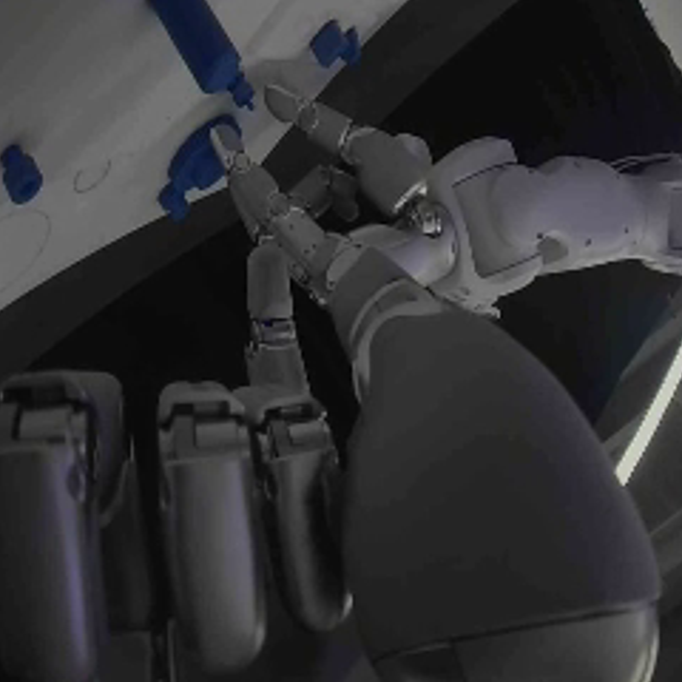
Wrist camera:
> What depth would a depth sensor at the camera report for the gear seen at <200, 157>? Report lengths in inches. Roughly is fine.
Approx. 10 inches
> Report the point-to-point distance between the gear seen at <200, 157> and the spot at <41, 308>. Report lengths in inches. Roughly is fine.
Approx. 6 inches
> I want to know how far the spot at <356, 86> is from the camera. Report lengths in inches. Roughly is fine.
Approx. 17 inches
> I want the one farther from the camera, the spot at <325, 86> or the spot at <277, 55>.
The spot at <325, 86>
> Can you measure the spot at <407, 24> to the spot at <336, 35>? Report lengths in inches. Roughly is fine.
Approx. 7 inches
